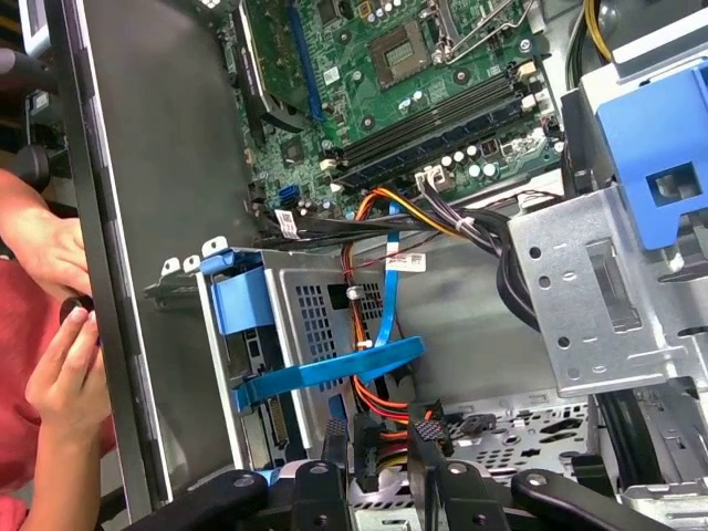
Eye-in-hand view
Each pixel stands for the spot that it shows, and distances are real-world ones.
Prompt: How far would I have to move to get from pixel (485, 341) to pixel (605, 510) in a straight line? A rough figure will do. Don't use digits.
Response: Twenty-three centimetres.

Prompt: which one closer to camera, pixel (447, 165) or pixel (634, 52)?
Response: Pixel (634, 52).

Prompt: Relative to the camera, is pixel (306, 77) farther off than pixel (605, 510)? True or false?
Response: True.

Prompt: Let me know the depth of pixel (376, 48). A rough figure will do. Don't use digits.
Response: Thirty-three centimetres.

